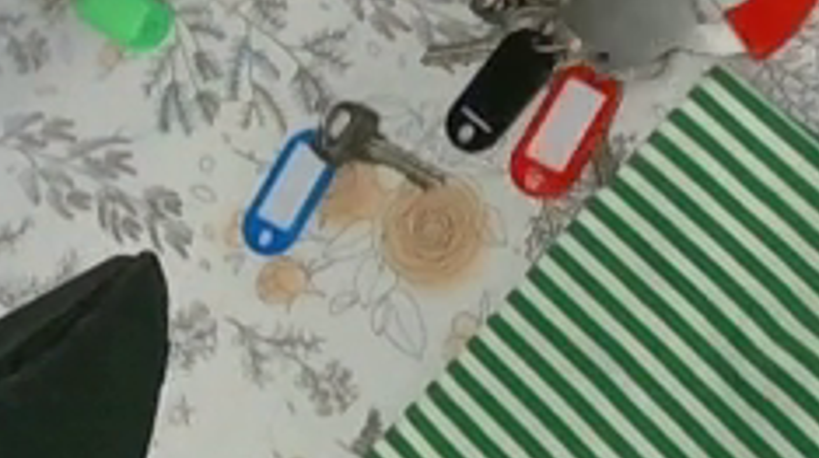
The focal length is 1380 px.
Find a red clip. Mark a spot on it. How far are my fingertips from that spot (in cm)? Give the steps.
Where the fingertips would meet: pixel (545, 281), depth ≈ 14.9 cm
Red clip: pixel (558, 145), depth ≈ 45.7 cm
Ahead = object depth − fingertip depth = 45.7 − 14.9 = 30.8 cm
Right of the fingertips ≈ 0.3 cm
Down from the fingertips ≈ -0.7 cm
Distance = √(ahead² + right² + down²) = √(30.8² + 0.3² + (-0.7)²) = 30.8 cm
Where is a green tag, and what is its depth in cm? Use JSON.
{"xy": [113, 5], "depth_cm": 53.5}
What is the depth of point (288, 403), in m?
0.458
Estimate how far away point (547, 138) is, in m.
0.459
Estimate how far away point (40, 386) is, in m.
0.113
